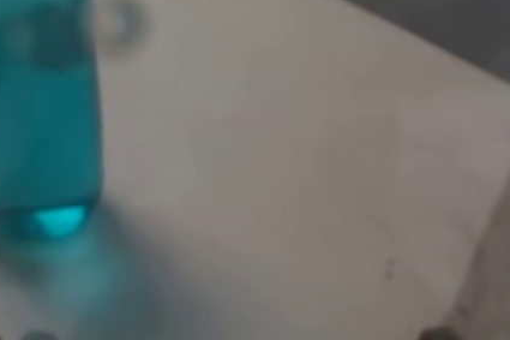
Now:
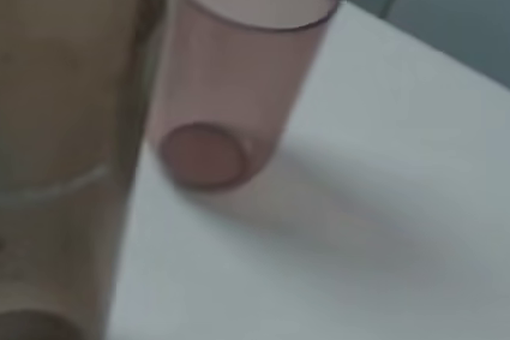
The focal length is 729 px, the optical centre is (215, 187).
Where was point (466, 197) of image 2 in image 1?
out of view
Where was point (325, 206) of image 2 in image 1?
out of view
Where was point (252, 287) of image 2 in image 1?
out of view
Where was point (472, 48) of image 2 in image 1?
out of view
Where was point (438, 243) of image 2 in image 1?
out of view
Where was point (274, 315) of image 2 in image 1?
out of view
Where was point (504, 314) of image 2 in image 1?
out of view
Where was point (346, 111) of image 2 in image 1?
out of view
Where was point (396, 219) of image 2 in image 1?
out of view
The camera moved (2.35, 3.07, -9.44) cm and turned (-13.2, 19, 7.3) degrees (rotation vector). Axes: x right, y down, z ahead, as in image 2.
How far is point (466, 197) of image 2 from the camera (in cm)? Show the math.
Match in image 1: out of view, so can't triangulate
Depth by eye ≈ 40.5 cm
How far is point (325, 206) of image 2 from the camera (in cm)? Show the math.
Match in image 1: out of view, so can't triangulate
Depth by eye ≈ 38.1 cm
